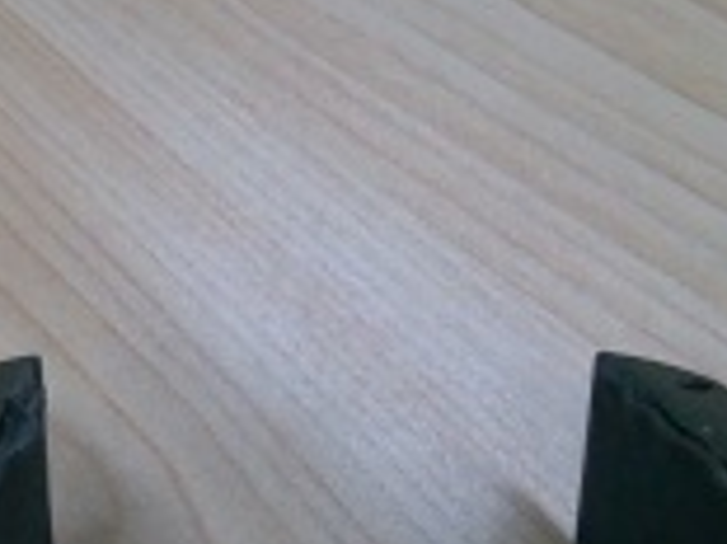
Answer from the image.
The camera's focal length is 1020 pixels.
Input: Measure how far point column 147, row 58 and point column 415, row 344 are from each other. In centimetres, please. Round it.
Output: 6 centimetres.
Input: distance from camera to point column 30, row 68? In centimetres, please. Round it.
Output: 14 centimetres.
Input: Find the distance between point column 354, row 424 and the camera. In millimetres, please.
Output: 118 millimetres.
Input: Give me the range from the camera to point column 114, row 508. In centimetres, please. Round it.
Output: 11 centimetres.
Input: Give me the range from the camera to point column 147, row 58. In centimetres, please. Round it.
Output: 15 centimetres.
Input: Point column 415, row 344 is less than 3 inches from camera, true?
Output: No.
